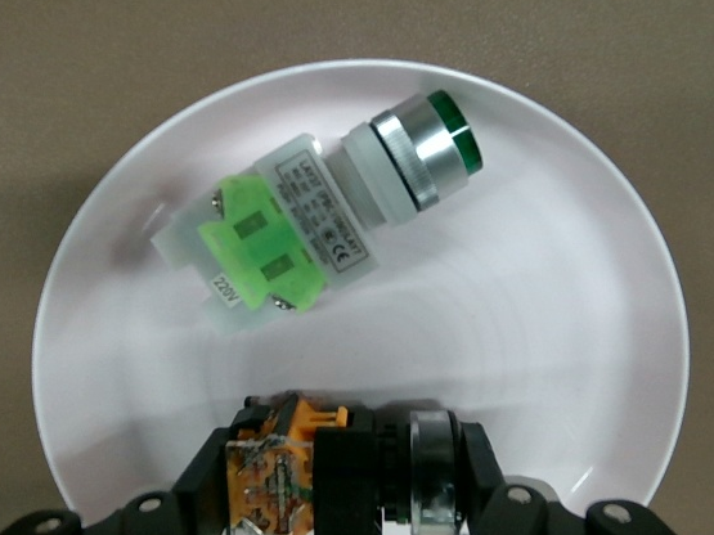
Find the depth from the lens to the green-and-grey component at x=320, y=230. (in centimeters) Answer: 11.8 cm
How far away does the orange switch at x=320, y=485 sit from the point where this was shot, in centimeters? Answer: 13.2 cm
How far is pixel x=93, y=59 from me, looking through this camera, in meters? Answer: 0.139 m
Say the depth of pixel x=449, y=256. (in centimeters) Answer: 15.0 cm
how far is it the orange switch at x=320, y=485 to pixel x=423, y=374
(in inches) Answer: 1.9 in
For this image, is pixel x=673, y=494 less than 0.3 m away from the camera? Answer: yes
